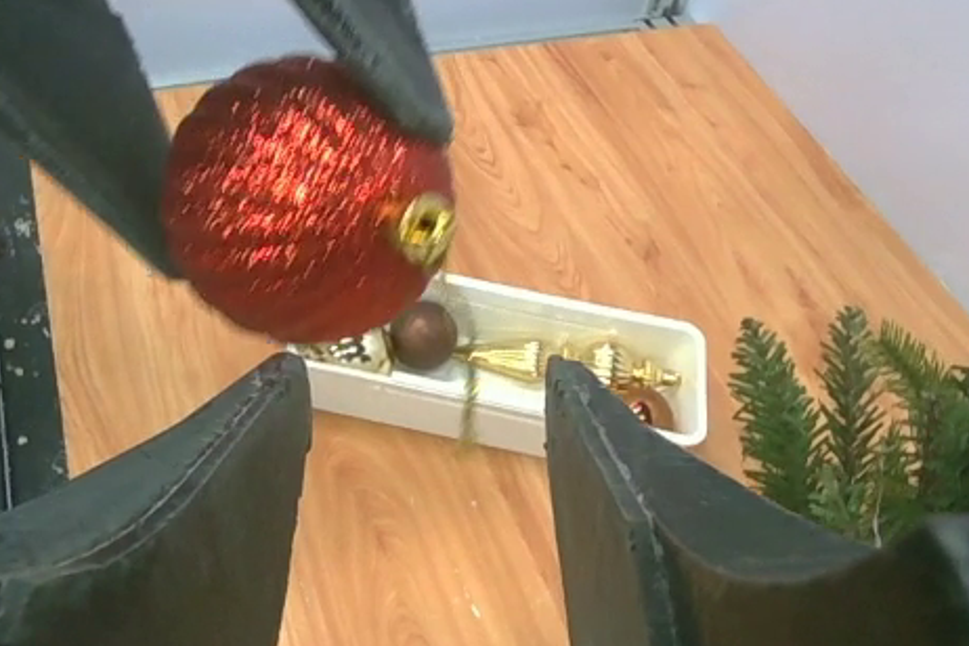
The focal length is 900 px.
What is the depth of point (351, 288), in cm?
15.9
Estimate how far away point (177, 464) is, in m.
0.097
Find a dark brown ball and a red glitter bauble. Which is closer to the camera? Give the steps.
Dark brown ball: at (424, 330), depth ≈ 61.4 cm
Red glitter bauble: at (307, 198), depth ≈ 15.6 cm
Comparison: 15.6 < 61.4
Answer: red glitter bauble
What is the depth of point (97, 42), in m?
0.196
